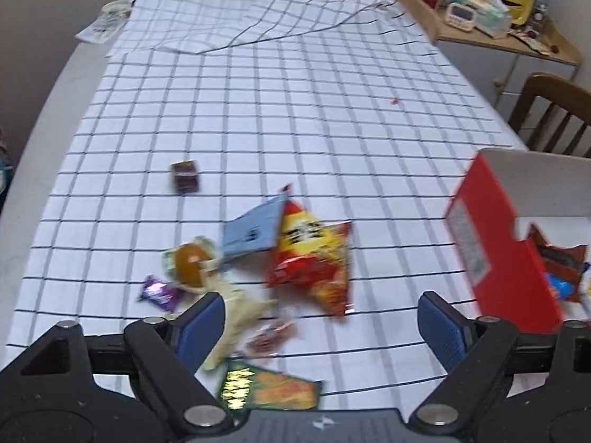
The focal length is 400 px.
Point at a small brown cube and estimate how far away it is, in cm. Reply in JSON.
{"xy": [185, 176], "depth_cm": 41.7}
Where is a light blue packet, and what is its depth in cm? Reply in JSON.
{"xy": [251, 230], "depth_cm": 36.3}
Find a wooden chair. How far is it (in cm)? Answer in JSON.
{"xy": [585, 127], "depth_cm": 88.4}
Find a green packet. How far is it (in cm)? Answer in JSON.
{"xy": [268, 388], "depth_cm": 29.2}
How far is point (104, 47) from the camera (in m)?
0.635
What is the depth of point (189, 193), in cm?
43.2
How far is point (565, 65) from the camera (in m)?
1.020
